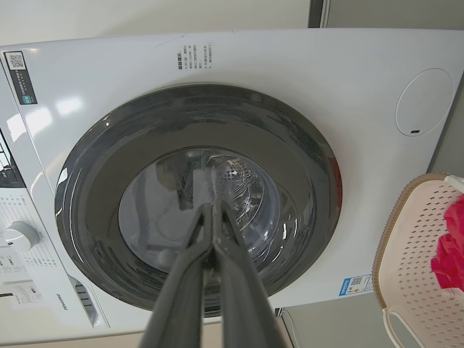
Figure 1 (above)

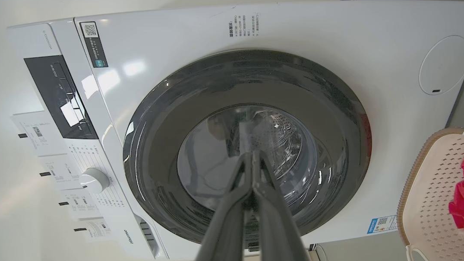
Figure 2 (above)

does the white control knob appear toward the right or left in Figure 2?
left
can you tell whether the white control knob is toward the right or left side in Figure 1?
left
